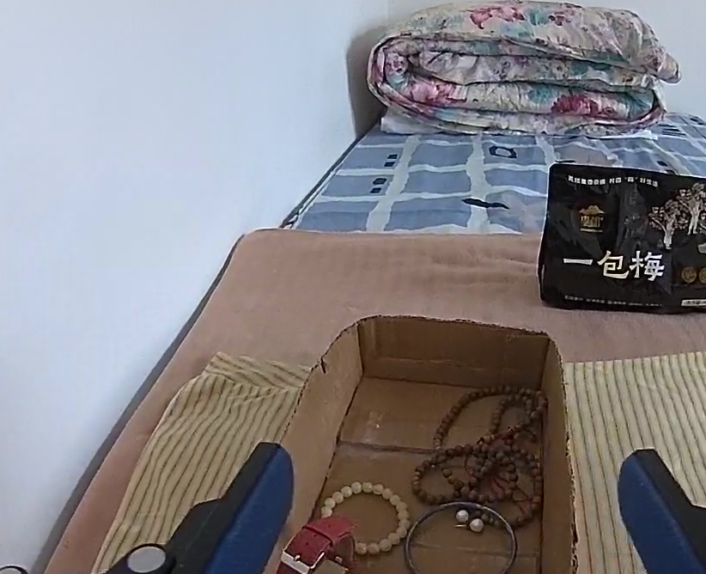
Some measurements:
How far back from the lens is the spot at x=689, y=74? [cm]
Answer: 137.7
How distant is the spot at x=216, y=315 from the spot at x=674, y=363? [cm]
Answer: 47.5
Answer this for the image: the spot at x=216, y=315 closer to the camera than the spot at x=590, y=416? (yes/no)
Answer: No
